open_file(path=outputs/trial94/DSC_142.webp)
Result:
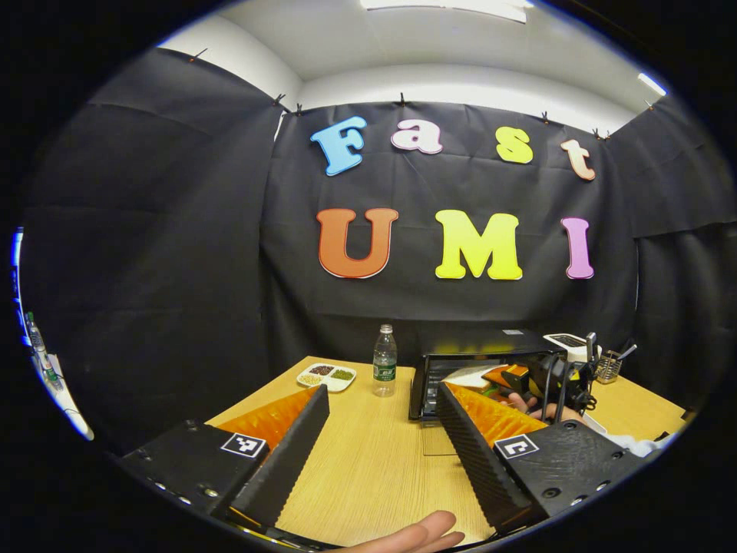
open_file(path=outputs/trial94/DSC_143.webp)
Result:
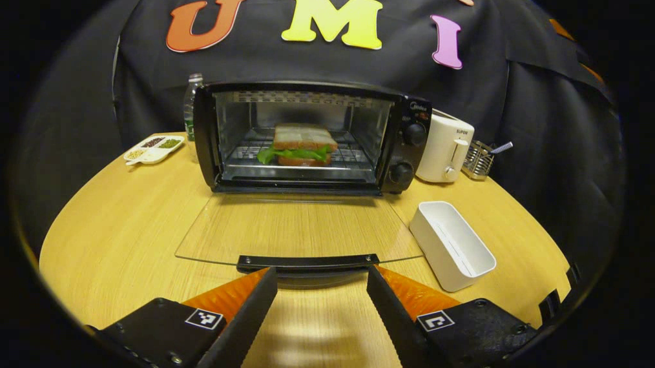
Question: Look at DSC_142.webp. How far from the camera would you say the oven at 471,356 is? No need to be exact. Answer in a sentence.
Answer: Relative to the camera, the oven at 471,356 sits at a depth of 0.38m.

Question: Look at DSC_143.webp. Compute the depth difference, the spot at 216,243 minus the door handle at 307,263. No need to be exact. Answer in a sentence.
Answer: Relative to the camera, the spot at 216,243 is deeper than the door handle at 307,263 by 0.04m.

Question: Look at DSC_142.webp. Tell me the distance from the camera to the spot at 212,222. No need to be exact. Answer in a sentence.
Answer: Along the camera's viewing axis, the spot at 212,222 is 0.64m out.

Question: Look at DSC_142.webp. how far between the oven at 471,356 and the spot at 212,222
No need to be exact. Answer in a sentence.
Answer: Going straight from the oven at 471,356 to the spot at 212,222 covers 0.80m.

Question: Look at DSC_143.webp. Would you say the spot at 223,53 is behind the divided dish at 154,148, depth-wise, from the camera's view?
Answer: Yes

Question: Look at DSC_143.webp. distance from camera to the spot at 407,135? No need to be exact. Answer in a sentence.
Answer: The image puts the spot at 407,135 at a depth of 0.25m.

